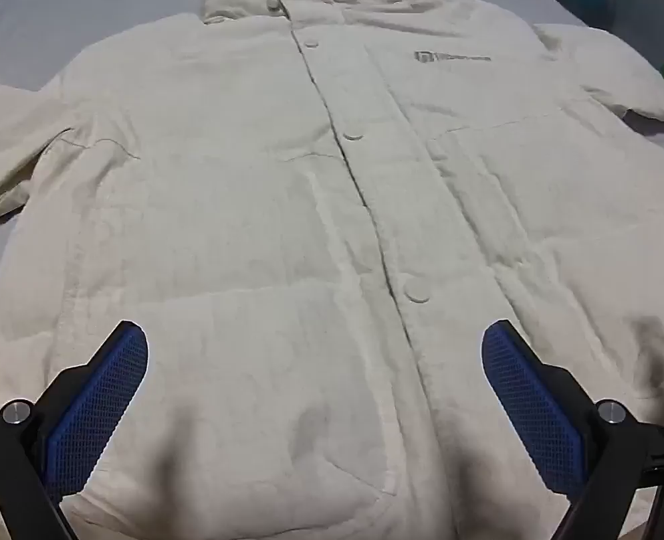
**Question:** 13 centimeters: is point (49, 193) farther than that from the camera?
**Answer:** yep

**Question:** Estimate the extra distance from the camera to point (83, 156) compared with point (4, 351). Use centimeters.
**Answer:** around 8.7 centimeters

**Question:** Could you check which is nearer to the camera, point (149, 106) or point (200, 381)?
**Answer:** point (200, 381)

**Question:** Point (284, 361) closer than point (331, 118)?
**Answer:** yep

